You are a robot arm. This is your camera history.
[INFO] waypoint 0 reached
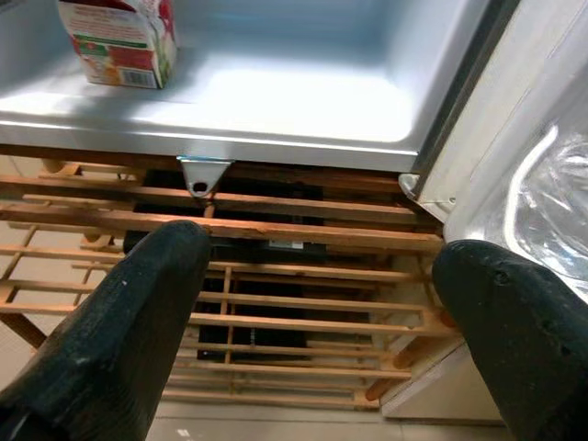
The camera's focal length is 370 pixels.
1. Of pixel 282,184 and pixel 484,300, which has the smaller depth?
I'd say pixel 484,300.
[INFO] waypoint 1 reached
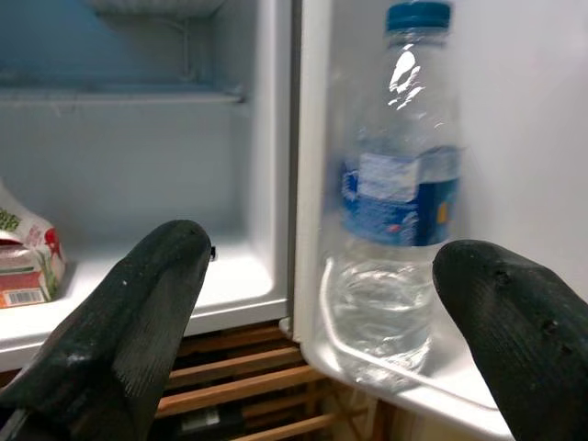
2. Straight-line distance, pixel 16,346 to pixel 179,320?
roughly 33.4 cm
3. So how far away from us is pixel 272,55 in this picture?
30.6 cm, roughly.
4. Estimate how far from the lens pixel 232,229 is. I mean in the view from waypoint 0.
Pixel 232,229 sits about 31.2 cm away.
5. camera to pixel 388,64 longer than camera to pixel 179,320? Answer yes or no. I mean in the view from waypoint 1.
Yes
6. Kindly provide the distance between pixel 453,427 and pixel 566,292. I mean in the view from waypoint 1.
Around 19.1 cm.
